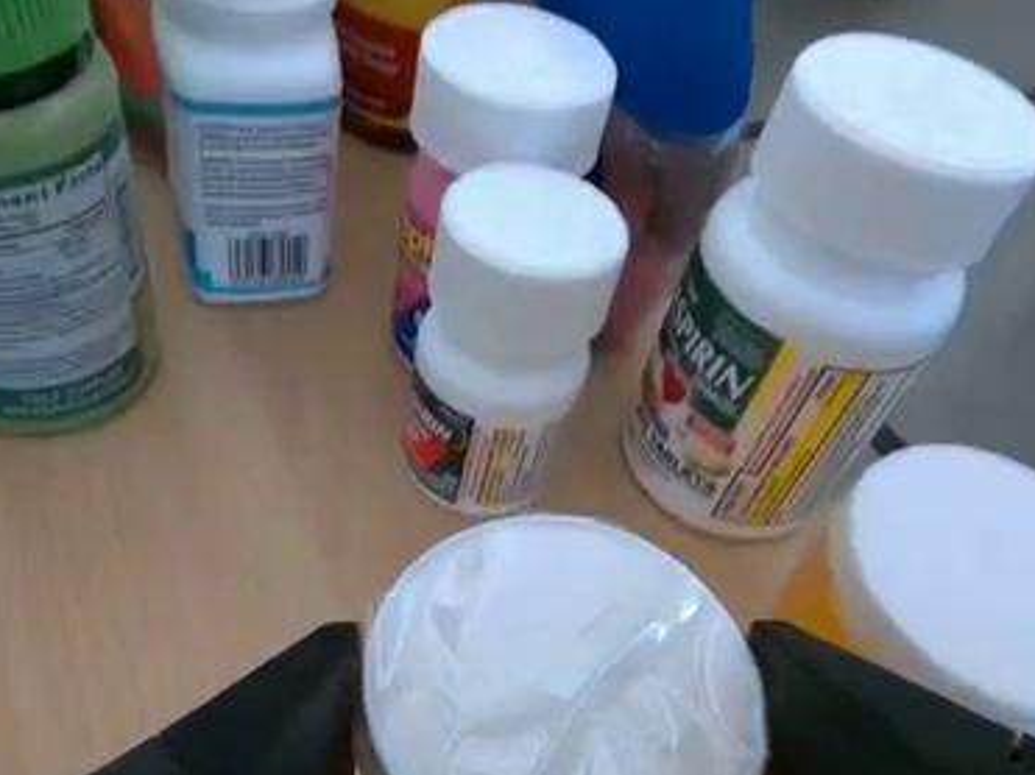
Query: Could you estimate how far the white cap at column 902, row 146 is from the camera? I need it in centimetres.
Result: That's 13.3 centimetres.
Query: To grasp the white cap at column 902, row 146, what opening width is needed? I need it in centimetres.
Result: Looks like 4.0 centimetres.
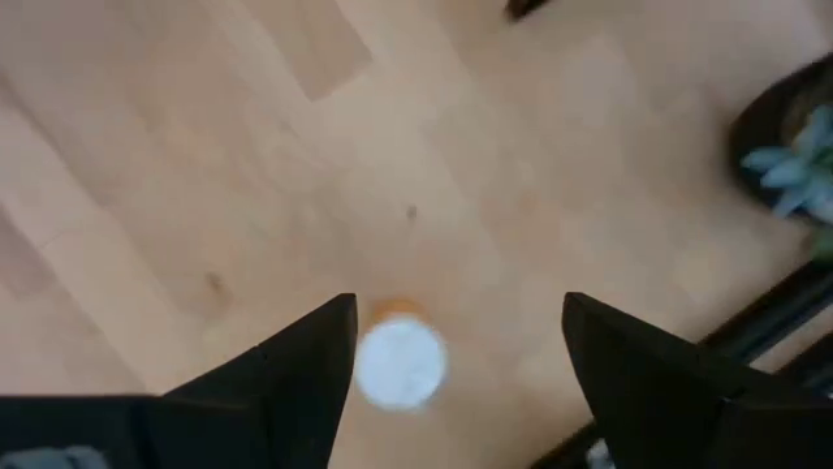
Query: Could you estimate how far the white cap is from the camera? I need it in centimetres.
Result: That's 21.0 centimetres.
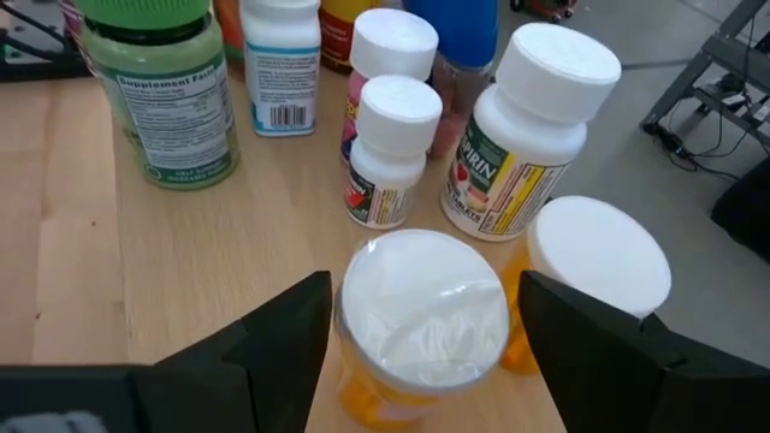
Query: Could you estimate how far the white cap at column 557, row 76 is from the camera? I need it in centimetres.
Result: That's 13.3 centimetres.
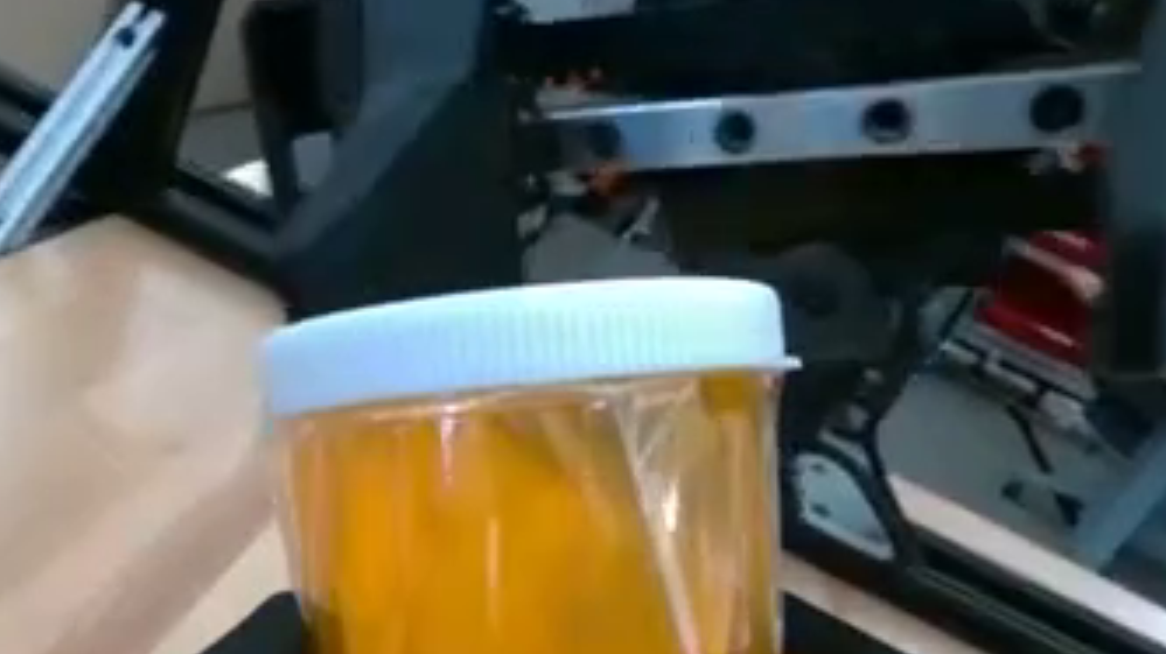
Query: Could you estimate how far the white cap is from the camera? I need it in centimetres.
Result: That's 8.6 centimetres.
